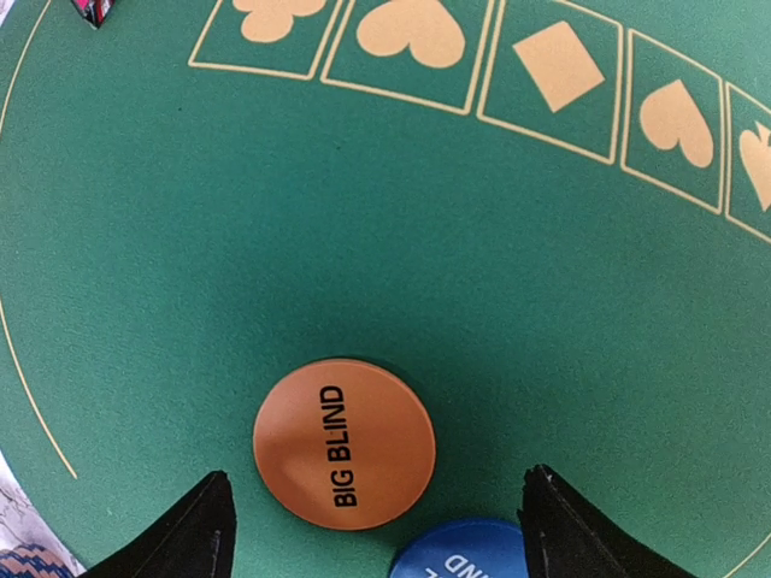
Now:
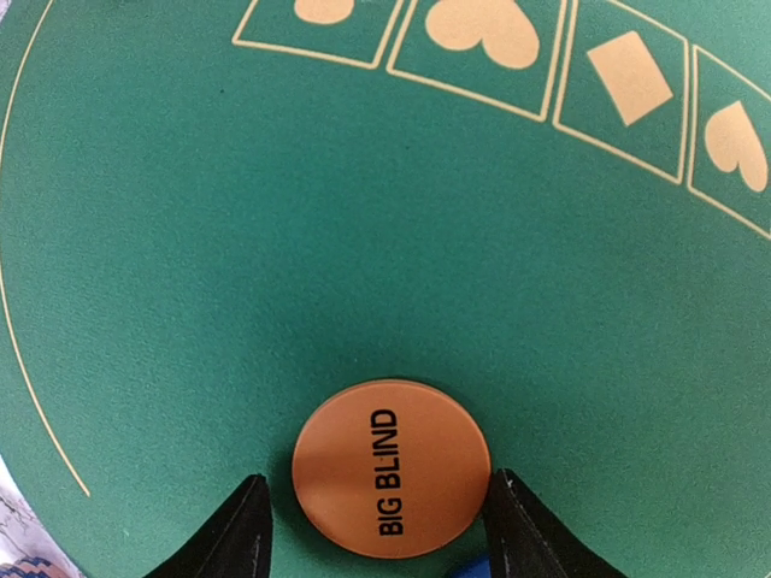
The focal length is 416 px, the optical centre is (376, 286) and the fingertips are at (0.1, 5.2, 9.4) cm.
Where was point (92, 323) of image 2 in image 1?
[75, 319]
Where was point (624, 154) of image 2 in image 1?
[550, 139]
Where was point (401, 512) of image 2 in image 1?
[354, 483]
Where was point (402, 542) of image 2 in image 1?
[357, 513]
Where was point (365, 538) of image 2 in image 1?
[322, 510]
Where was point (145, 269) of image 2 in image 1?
[118, 268]
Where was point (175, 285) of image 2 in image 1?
[144, 282]
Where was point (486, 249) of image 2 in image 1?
[412, 236]
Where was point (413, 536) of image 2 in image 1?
[367, 507]
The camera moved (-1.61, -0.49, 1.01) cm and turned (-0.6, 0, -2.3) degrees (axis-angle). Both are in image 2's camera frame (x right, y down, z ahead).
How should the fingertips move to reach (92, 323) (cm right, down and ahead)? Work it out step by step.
In image 1: (75, 319)
Lens distortion: too large to triangulate
Depth ~ 9.9 cm
Right of the camera ~ -8.1 cm
Down from the camera ~ 1.1 cm
From the fingertips = (right, down, depth) - fingertips = (-8.1, 1.1, 9.9) - (0.1, 5.2, 9.4) = (-8.2, -4.1, 0.5) cm
Between the fingers? no
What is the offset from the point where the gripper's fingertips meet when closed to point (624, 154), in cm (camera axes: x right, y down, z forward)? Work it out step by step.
In image 1: (550, 139)
Lens distortion: too large to triangulate
Depth ~ 9.4 cm
Right of the camera ~ 6.7 cm
Down from the camera ~ -3.5 cm
From the fingertips = (right, down, depth) - fingertips = (6.7, -3.5, 9.4) - (0.1, 5.2, 9.4) = (6.6, -8.7, 0.0) cm
Between the fingers? no
